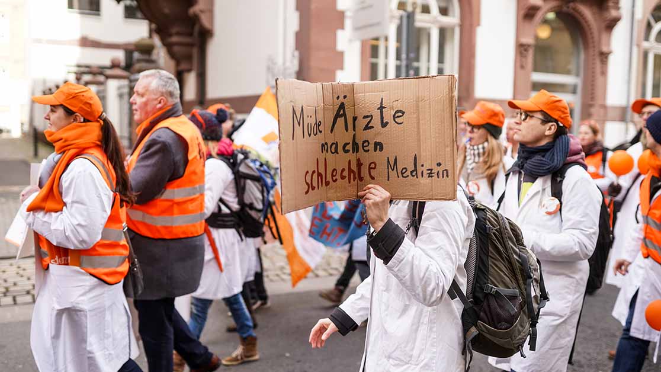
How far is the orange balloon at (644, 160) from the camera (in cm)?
405.9
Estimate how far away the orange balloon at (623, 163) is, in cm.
560.9
